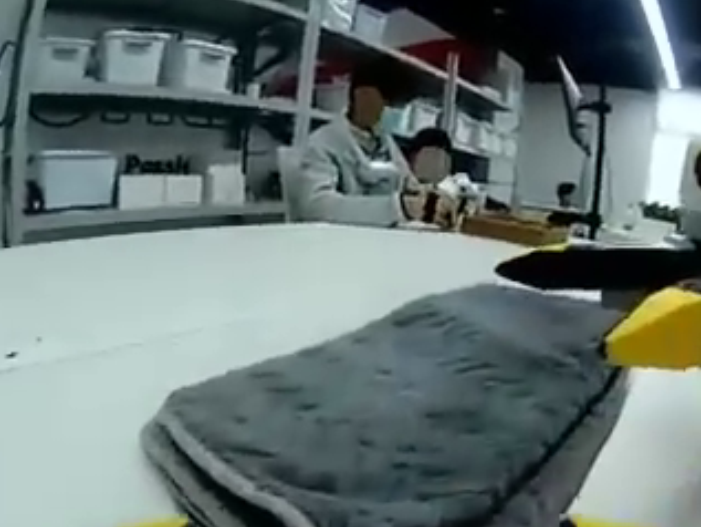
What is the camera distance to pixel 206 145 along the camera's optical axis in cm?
279.6

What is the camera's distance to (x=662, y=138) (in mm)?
4435

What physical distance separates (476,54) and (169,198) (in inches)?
139.40

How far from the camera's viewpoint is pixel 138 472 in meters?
0.179

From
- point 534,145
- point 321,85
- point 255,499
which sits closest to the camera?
point 255,499

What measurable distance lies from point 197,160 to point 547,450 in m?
2.879

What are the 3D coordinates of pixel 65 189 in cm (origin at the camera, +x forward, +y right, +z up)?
(185.2, -130.8, 37.6)

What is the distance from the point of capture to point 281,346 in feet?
1.132

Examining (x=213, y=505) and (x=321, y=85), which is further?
(x=321, y=85)

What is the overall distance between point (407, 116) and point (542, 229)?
231.3 cm

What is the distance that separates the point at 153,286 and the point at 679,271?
0.489m

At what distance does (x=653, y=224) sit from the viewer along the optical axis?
9.649 ft

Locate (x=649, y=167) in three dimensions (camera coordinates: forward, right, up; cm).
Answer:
(454.3, 339.9, 121.7)

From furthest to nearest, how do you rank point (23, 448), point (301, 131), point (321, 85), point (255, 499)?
1. point (321, 85)
2. point (301, 131)
3. point (23, 448)
4. point (255, 499)

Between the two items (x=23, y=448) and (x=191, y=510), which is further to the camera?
(x=23, y=448)

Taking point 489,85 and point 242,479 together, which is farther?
point 489,85

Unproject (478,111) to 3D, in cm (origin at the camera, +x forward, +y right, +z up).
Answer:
(447.4, 127.4, 156.6)

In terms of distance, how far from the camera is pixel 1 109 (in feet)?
5.854

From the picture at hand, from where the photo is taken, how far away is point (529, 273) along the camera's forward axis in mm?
276

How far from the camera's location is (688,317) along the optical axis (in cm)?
14.8

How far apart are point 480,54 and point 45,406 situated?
5.011 m

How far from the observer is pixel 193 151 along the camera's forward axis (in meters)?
2.732

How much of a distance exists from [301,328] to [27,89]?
1.798 meters
